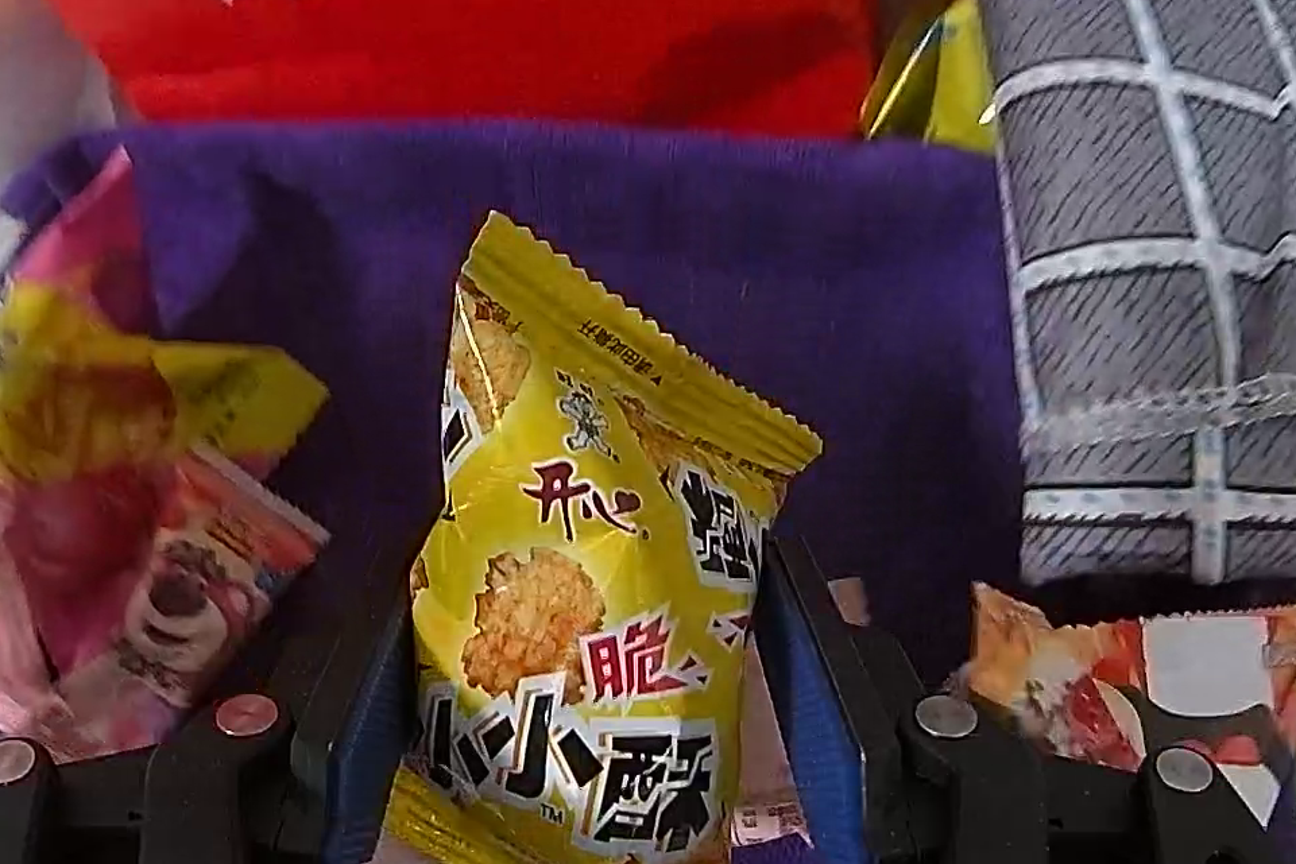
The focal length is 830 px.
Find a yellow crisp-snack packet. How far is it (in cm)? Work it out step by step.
Location: (614, 483)
Opposite edges: (412, 573), (746, 638)
Size in pixels = √((746 - 412)² + (638 - 573)²) = 340 px
True size ≈ 4.1 cm
Depth = focal length · true size / size in pixels = 830 · 4.1 / 340 = 10.0 cm
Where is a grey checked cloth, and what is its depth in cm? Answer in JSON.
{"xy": [1213, 197], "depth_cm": 11.9}
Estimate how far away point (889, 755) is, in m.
0.069
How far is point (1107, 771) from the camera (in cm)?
6.7
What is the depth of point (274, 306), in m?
0.220
